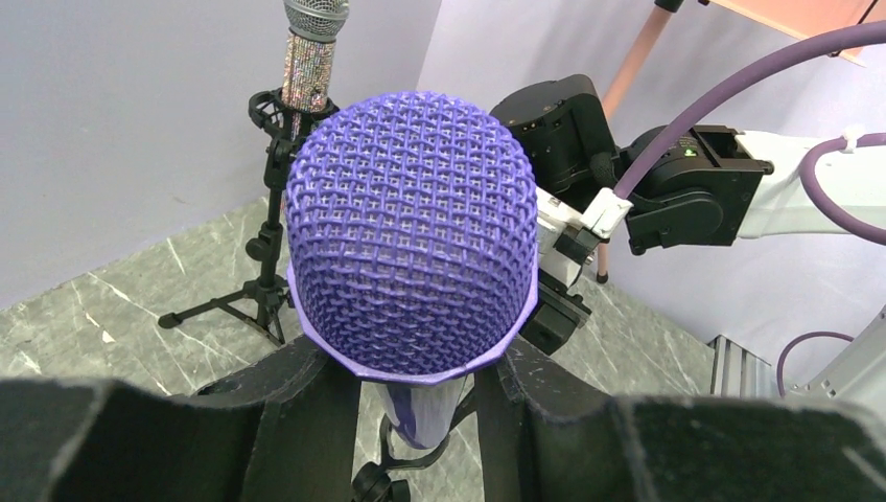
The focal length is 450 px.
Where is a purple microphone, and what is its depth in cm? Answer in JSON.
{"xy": [411, 188], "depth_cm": 7.0}
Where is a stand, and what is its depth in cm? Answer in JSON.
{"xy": [262, 246], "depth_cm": 39.9}
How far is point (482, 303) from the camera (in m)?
0.076
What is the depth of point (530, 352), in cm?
9.8
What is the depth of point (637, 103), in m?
0.693
